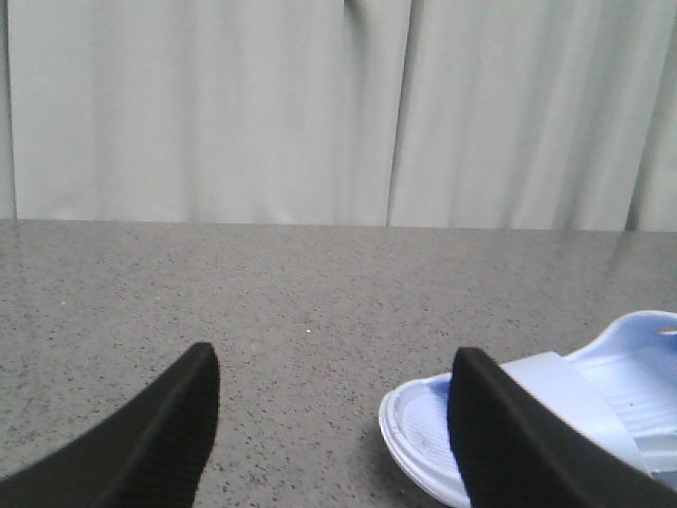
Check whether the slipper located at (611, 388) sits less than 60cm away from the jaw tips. Yes.
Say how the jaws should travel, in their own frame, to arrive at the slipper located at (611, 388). Right 18.5cm, down 14.8cm and forward 19.2cm.
